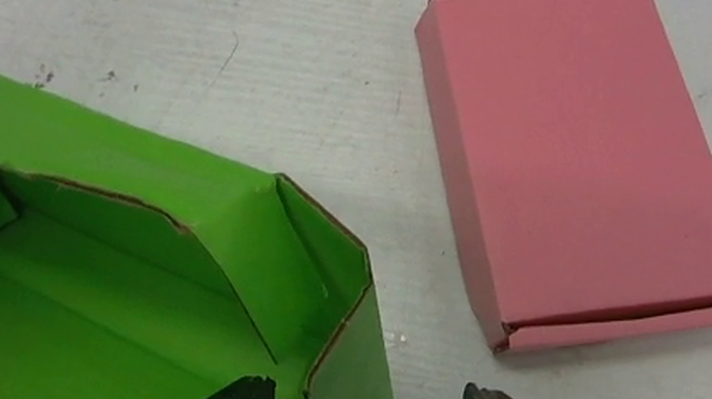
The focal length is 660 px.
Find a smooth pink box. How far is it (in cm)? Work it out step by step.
Position in the image: (594, 225)
Endpoints: (446, 182), (700, 131)
Apparent size = sqrt((700 - 446)**2 + (182 - 131)**2) = 259 px
Physical size ~ 8.4 cm
Depth = focal length * physical size / apparent size = 660 * 8.4 / 259 = 21.4 cm
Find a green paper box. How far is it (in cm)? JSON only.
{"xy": [140, 270], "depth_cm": 20.5}
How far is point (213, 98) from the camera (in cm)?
24.6
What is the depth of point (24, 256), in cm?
21.3
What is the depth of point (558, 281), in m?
0.190
